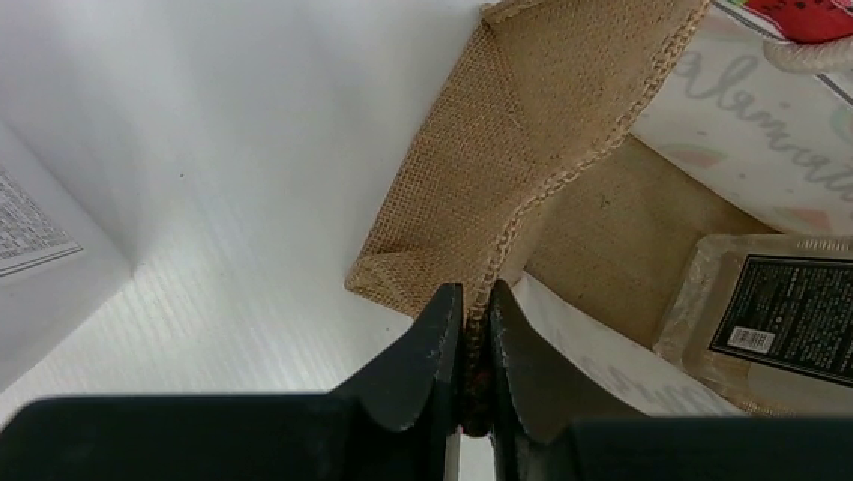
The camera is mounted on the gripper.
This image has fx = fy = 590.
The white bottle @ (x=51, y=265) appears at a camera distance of 13.8 cm.
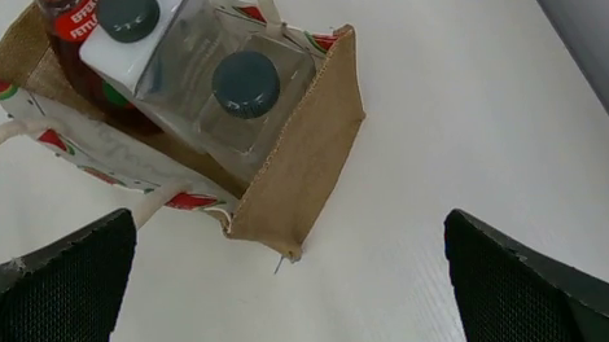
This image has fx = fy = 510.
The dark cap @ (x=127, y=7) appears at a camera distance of 29.3 cm.
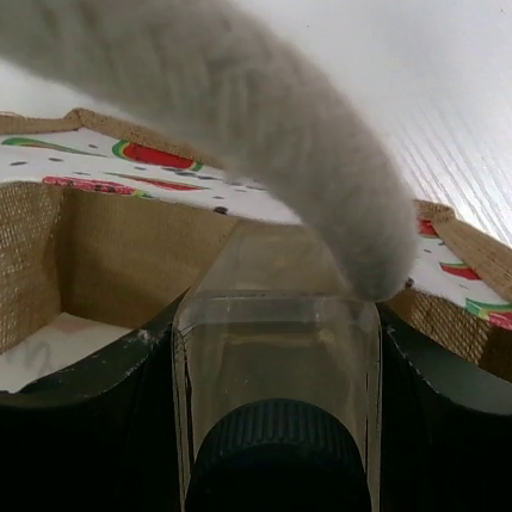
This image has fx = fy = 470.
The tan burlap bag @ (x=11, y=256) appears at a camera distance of 20.8 cm.
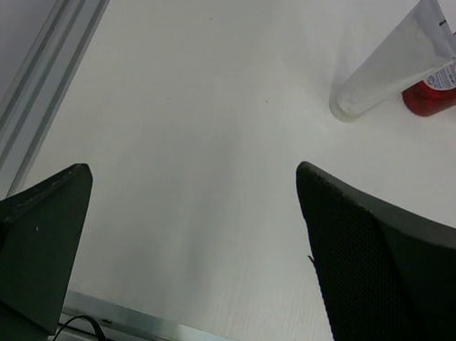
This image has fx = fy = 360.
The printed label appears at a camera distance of 43.9 cm.
